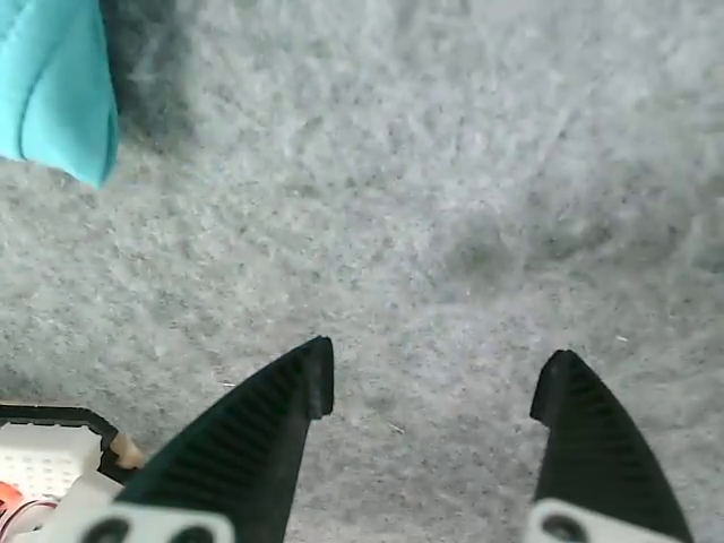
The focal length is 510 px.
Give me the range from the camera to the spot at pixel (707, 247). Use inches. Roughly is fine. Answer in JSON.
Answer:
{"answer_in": 5}
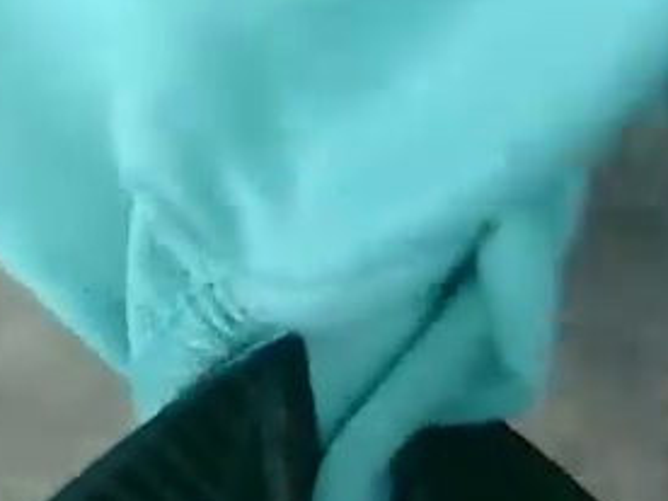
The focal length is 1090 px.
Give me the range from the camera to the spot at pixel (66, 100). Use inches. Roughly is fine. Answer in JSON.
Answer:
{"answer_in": 5}
